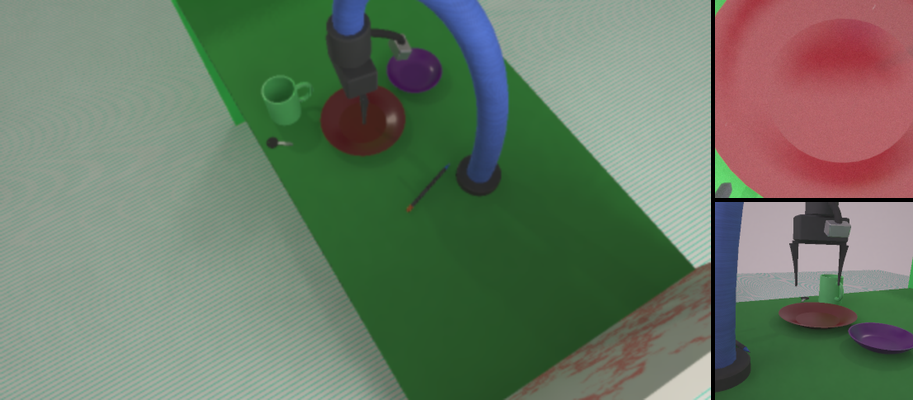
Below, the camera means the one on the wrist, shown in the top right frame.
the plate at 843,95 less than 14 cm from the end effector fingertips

Yep.

